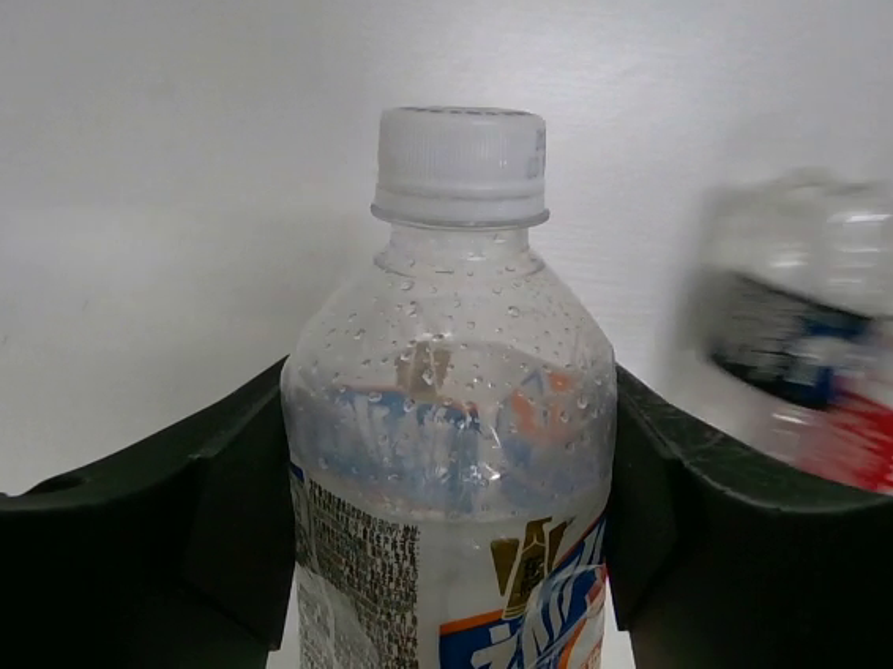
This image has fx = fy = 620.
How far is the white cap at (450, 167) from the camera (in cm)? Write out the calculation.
Actual span ≈ 2.9 cm
Opposite edges: (379, 167), (543, 167)
Span in the image = 543 - 379 = 164 px
Distance = focal length × actual span / span in the image = 620 × 2.9 / 164 = 11.0 cm
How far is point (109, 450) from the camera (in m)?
0.253
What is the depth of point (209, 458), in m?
0.086
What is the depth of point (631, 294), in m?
0.274
